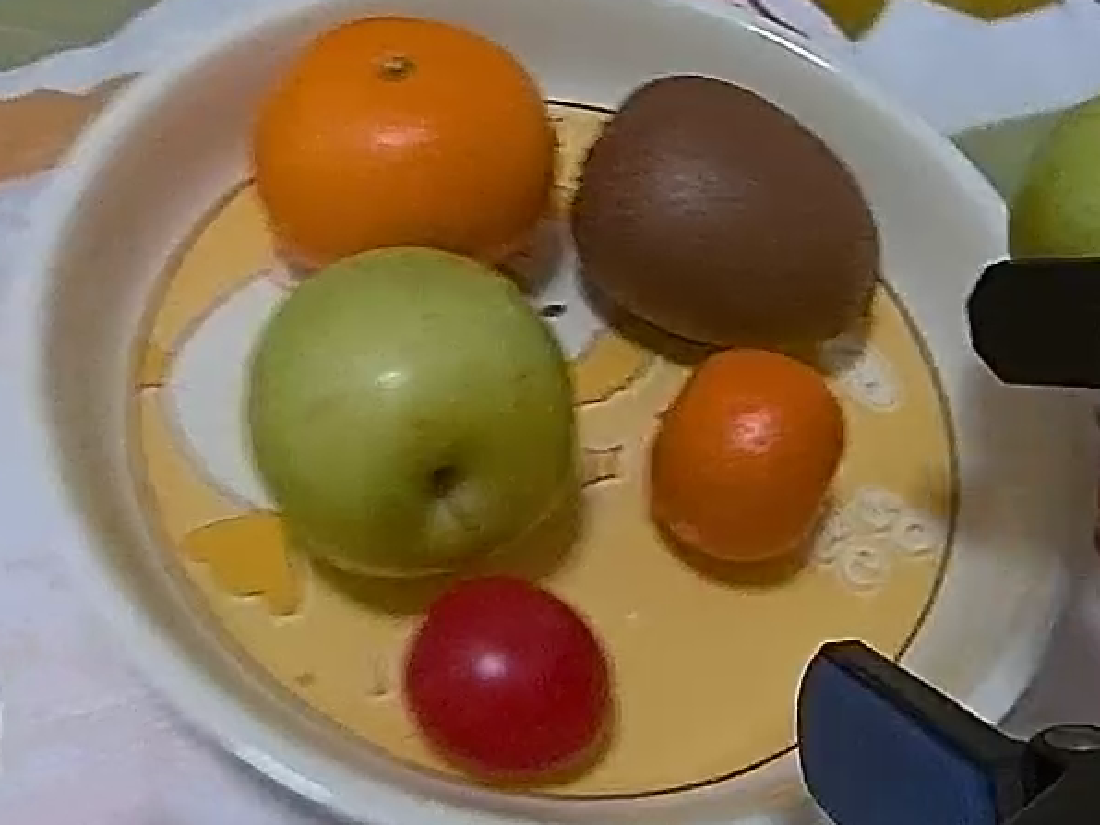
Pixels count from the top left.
The small round red tomato-like fruit located at [508, 670] is approximately 1.3 in in width.
Relative to the camera, the cream plate located at [949, 547] sits at a depth of 9.9 in.
